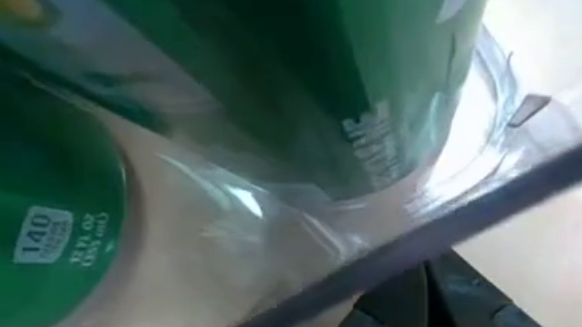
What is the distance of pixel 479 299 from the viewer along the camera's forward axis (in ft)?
0.246

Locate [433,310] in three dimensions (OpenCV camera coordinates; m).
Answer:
(0.022, 0.023, 0.079)

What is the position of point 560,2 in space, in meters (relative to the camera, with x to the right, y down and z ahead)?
(0.069, -0.042, 0.126)

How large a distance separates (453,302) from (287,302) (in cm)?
6.7

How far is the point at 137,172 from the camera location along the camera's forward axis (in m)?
0.150

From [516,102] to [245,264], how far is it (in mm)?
81

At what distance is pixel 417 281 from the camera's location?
3.29 inches

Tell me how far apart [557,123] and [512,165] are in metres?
0.016

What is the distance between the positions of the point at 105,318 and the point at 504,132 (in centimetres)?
11.5

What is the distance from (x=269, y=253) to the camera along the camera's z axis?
13.7cm

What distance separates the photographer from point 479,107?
129 millimetres

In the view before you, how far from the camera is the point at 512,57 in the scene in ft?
0.418

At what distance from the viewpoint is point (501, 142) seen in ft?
0.413

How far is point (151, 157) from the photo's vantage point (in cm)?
15.0

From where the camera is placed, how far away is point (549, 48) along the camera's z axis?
0.412ft

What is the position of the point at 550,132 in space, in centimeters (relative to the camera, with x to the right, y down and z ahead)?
(6.5, -0.8, 12.4)

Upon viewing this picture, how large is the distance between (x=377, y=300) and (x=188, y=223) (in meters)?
0.078

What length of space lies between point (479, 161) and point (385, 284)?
58 mm
